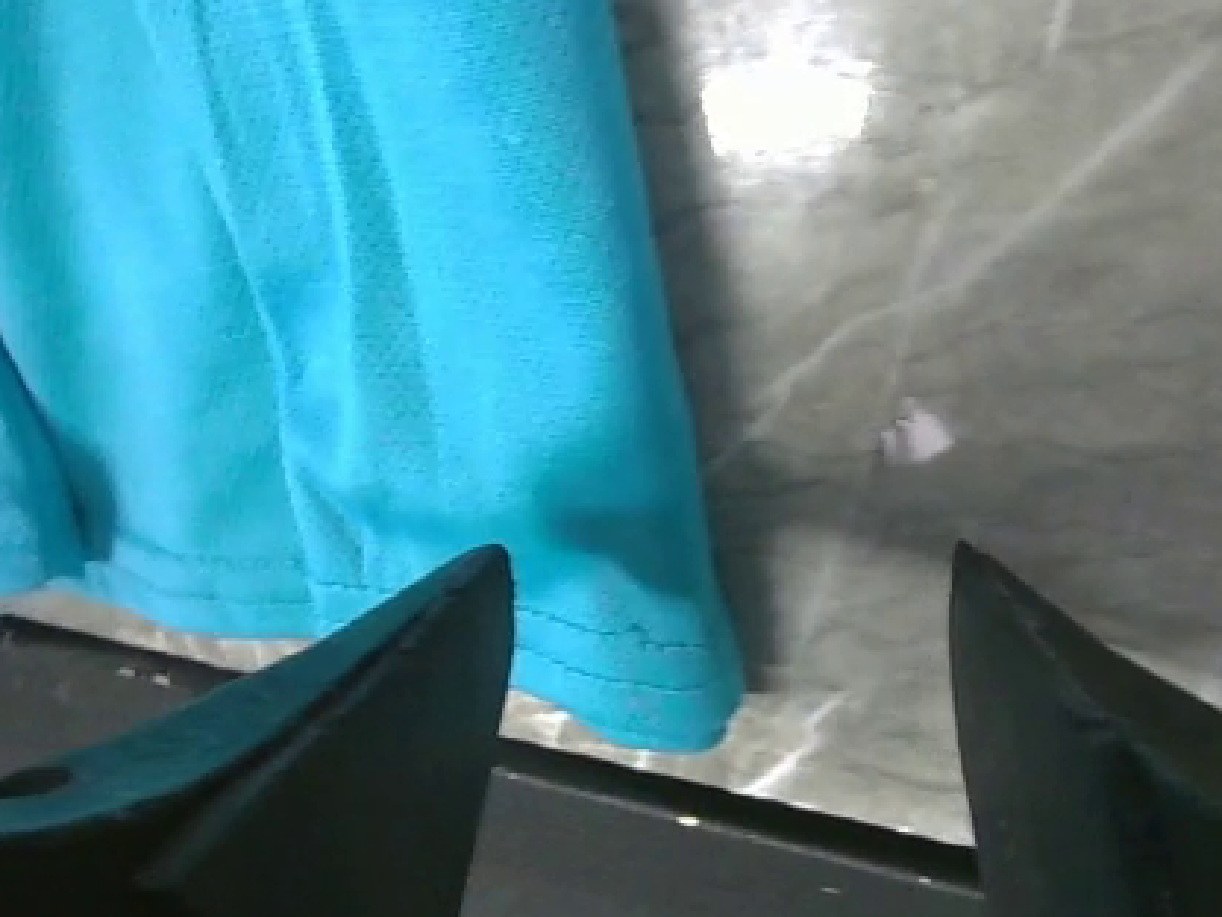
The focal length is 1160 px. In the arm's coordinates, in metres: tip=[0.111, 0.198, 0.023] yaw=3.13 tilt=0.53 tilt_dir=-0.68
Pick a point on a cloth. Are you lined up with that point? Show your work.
Cloth: pixel (230, 274)
Spot straight below the gripper: (775, 518)
Offset right in the picture ≈ -0.087 m
Offset up in the picture ≈ 0.024 m
Picture right, in the arm's axes = (cos(yaw), sin(yaw)) = (cos(3.13), sin(3.13)) = (-1.000, 0.012)
Picture up, in the arm's axes = (-sin(yaw), cos(yaw)) = (-0.012, -1.000)
Move = offset right * picture right + offset up * picture up = -0.087 * (-1.000, 0.012) + 0.024 * (-0.012, -1.000) = (0.087, -0.025) m
Target = tip + move = (0.111, 0.198) + (0.087, -0.025) = (0.198, 0.173) m
Distance to move = sqrt(0.087^2 + (-0.025)^2) = 0.091 m
Lined up (within 0.02 m)? 0.091 >= 0.02, so no
